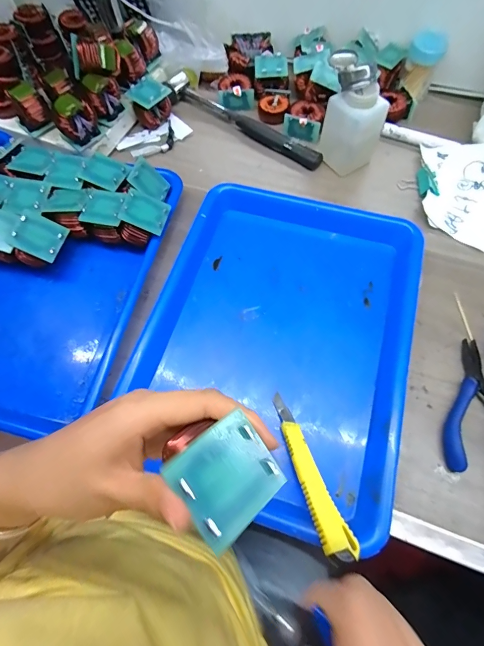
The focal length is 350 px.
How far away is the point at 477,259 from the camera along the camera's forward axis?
40.2 centimetres

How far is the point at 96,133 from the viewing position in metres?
0.456

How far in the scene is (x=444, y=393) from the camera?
1.103ft

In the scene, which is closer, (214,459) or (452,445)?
(214,459)

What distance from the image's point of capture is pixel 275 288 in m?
0.390

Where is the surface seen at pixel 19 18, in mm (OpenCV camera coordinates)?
(-300, -410, 469)

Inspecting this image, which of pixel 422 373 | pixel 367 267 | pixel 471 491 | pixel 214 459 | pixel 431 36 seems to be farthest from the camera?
pixel 431 36

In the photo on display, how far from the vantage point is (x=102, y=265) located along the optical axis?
0.402 meters

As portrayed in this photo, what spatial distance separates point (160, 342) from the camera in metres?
0.354

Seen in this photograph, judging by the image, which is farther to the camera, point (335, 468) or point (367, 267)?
point (367, 267)

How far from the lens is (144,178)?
15.86 inches

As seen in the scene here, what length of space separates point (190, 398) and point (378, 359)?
231mm

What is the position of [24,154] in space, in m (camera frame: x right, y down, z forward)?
(-0.268, -0.207, 0.429)

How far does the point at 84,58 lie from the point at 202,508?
534 millimetres

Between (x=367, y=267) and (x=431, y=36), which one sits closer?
(x=367, y=267)

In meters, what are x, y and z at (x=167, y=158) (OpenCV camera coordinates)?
(-0.104, -0.230, 0.487)

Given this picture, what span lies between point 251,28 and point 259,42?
0.031m

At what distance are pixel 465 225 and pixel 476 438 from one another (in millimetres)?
251

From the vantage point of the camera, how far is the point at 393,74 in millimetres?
500

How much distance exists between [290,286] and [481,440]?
0.767 feet

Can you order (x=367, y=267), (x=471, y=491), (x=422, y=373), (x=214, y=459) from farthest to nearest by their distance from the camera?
(x=367, y=267), (x=422, y=373), (x=471, y=491), (x=214, y=459)

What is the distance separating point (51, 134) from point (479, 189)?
0.565 meters

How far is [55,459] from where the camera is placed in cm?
17.3
